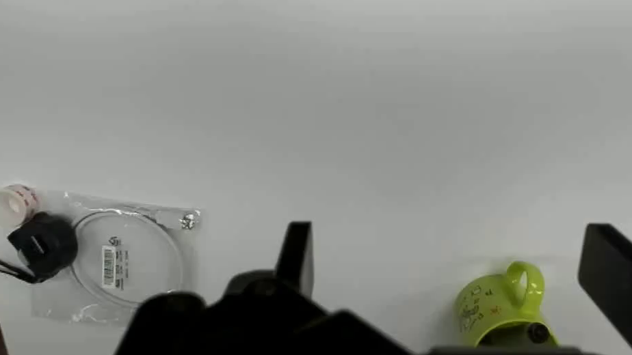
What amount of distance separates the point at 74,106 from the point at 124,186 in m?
0.095

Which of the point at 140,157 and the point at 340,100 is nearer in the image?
the point at 340,100

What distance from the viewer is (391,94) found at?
49.6cm

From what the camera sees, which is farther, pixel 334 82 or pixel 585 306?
pixel 585 306

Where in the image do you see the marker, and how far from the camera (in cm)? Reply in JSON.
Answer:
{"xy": [537, 333], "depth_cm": 42.9}

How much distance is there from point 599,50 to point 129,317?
581mm

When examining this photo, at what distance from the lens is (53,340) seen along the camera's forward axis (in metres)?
0.619

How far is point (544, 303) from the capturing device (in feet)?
1.767

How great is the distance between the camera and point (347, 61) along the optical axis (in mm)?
493

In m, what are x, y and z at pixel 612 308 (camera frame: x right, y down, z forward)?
(0.083, 0.037, 0.134)

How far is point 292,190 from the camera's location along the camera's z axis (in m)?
0.536

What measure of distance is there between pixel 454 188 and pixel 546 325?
0.524ft

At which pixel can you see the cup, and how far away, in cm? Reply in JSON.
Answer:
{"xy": [491, 306], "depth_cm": 47.6}

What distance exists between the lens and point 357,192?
528 millimetres

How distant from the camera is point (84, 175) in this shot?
55.9 cm

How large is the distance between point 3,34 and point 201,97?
0.666 feet

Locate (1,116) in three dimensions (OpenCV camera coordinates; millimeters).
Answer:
(-326, -64, 552)

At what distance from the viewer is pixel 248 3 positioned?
0.489 meters
